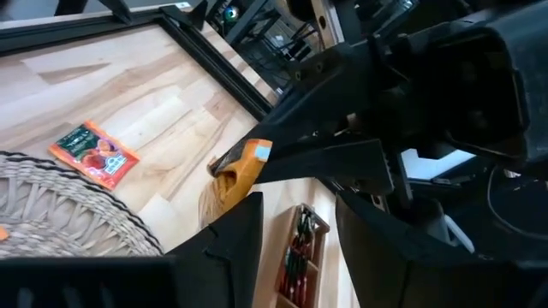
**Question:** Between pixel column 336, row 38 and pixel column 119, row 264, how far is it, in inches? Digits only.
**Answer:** 5.4

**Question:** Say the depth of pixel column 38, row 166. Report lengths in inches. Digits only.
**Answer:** 10.8

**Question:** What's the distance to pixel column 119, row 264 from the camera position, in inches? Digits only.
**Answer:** 1.4

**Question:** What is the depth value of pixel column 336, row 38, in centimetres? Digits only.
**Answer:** 13.8

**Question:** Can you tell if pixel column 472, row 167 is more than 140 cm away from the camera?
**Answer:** No

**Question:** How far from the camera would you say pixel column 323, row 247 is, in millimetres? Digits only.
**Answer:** 461

